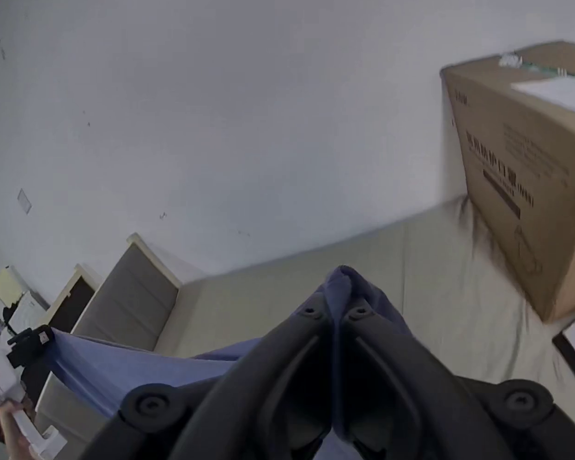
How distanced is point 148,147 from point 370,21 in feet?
3.008

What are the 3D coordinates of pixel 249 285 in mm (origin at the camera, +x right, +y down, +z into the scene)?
(-169, 242, 1133)

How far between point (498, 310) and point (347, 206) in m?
0.640

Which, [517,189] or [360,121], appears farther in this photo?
[360,121]

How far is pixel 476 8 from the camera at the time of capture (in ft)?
1.463

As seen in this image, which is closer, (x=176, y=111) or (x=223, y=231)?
(x=176, y=111)

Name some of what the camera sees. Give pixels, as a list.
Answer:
- big cardboard box (571, 167)

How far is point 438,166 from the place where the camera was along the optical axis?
2.693 feet

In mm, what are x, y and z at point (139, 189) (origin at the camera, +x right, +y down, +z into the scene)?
(-672, -156, 1073)

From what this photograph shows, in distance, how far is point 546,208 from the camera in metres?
0.331

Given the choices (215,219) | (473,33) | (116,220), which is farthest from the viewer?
(116,220)

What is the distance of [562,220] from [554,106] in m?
0.206

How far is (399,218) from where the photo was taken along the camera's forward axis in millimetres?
980

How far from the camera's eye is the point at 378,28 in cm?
57.2

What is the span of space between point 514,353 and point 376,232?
666 millimetres

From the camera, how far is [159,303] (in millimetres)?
1244

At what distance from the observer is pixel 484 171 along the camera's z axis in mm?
608

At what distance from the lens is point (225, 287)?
1.210m
